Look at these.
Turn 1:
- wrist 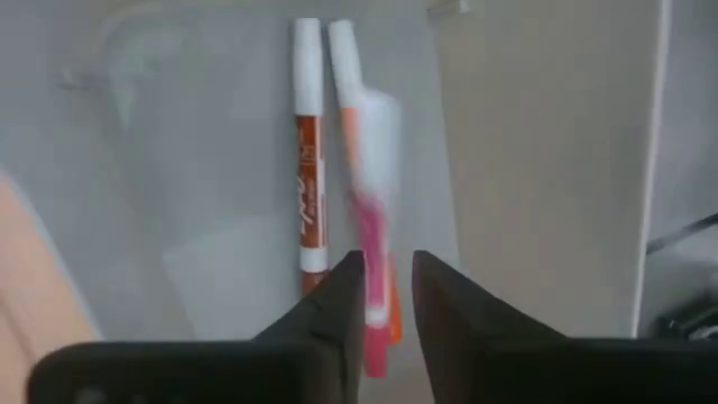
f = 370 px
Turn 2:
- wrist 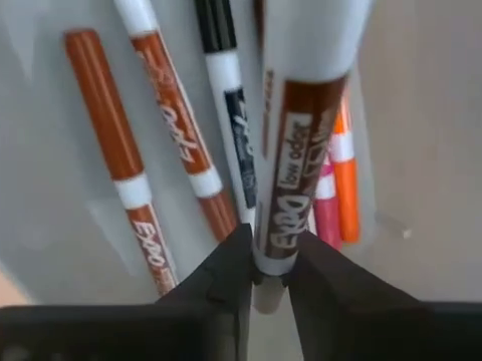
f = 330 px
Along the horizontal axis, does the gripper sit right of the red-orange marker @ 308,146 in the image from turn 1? yes
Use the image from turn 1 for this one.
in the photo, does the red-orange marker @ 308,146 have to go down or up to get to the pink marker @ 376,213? down
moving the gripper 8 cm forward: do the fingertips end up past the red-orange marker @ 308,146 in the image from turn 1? yes
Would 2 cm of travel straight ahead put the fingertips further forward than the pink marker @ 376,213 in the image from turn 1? no
